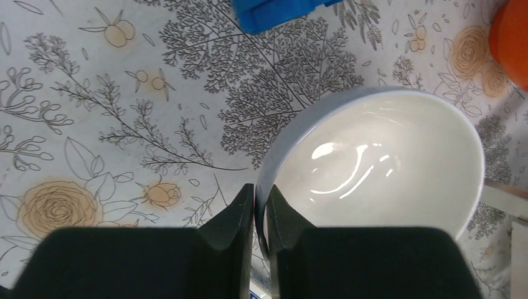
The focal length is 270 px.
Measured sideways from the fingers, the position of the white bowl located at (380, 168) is 7.7 cm right.
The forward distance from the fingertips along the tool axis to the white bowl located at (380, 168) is 2.2 cm.
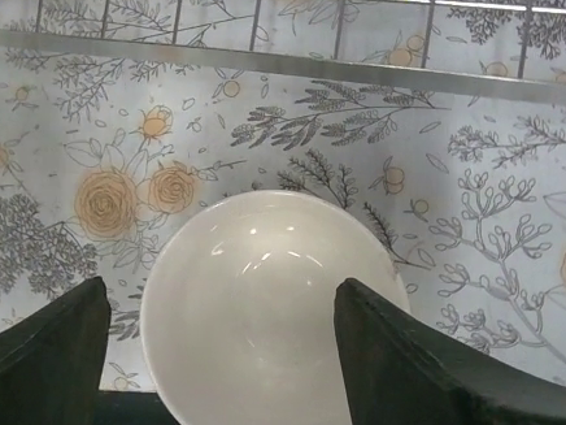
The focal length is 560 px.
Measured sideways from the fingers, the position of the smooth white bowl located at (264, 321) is 2.3 cm right.
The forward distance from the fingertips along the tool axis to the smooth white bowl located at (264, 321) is 7.2 cm.
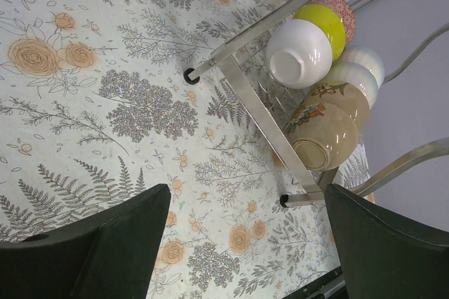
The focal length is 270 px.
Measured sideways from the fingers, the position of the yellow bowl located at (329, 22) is 12.8 cm right.
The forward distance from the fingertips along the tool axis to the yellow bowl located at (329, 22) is 36.3 cm.
